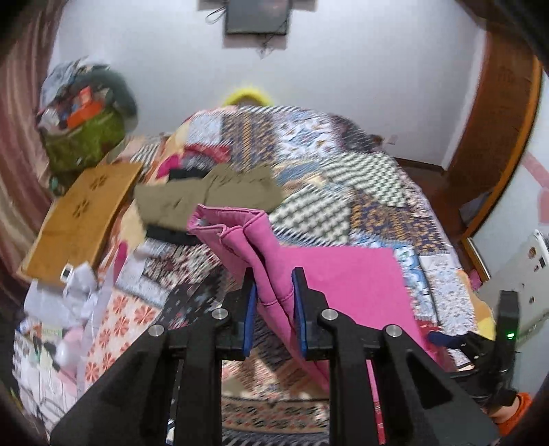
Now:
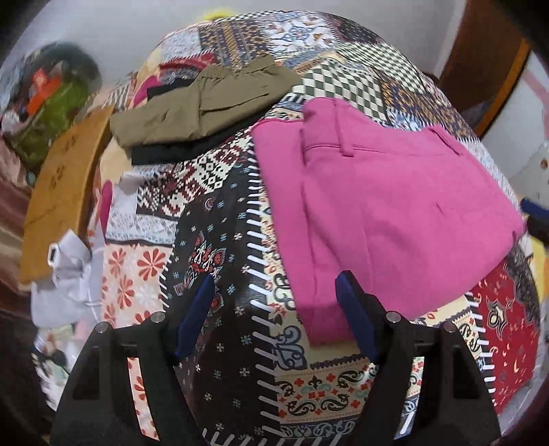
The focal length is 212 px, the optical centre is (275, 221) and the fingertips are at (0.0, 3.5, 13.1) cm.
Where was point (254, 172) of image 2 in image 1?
[223, 281]
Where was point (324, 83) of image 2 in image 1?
[295, 212]
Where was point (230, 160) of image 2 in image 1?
[214, 261]
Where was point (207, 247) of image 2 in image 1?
[183, 320]
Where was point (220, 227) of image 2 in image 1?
[194, 311]
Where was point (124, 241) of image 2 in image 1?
[128, 292]
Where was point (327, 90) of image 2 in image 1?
[295, 220]
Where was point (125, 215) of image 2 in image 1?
[133, 274]
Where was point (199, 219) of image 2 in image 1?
[183, 297]
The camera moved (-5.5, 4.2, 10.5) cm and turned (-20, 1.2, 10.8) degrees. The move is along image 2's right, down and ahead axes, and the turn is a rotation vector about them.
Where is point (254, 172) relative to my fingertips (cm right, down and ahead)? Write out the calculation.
Match in image 1: (223, 281)
Lens distortion: too large to triangulate
Depth by eye ≈ 19.4 cm
Right of the camera = (x − centre x) × depth ÷ focal length = (254 − 275) × 19.4 ÷ 212 = -1.9 cm
Down from the camera = (y − centre y) × depth ÷ focal length = (172 − 221) × 19.4 ÷ 212 = -4.5 cm
Offset = (right, down, depth) − fingertips = (-1.9, -4.5, 19.4) − (0.0, 3.5, 13.1) = (-1.9, -8.0, 6.3) cm
Would the fingertips close on that exact spot? no
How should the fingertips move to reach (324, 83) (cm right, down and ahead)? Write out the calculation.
Match in image 1: (295, 212)
Lens distortion: too large to triangulate
Depth by eye ≈ 24.1 cm
Right of the camera ≈ 6.7 cm
Down from the camera ≈ -19.0 cm
Offset = (right, down, depth) − fingertips = (6.7, -19.0, 24.1) − (0.0, 3.5, 13.1) = (6.7, -22.5, 11.0) cm
Would the fingertips close on that exact spot? no
